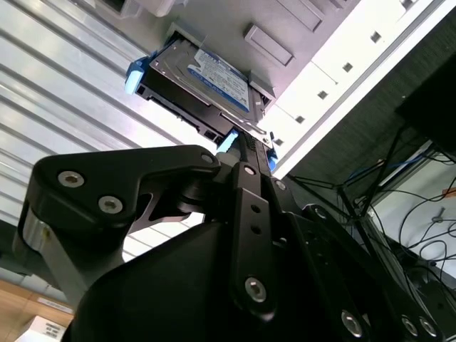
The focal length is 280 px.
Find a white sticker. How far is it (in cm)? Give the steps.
Pixel: (214, 73)
Edge pixels: (194, 58), (248, 96)
Size in pixels = √((248 - 194)² + (96 - 58)²) = 66 px
True size ≈ 5.7 cm
Distance from the camera = focal length · true size / size in pixels = 280 · 5.7 / 66 = 24.2 cm
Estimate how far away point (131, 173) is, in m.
0.087
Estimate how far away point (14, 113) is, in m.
0.359
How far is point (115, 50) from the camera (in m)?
0.317
